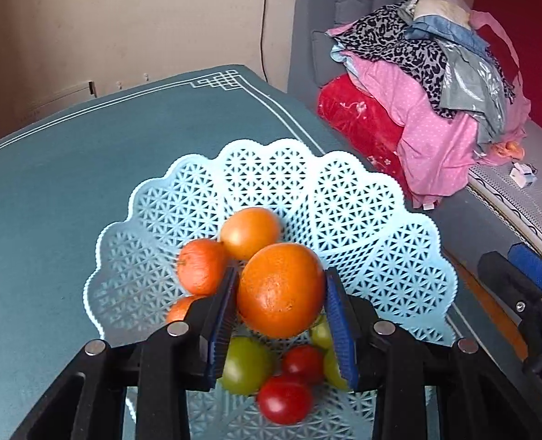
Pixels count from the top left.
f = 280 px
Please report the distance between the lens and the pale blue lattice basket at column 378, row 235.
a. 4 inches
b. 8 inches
b.
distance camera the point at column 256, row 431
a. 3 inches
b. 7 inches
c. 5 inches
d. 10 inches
c.
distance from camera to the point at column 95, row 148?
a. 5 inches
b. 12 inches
b.
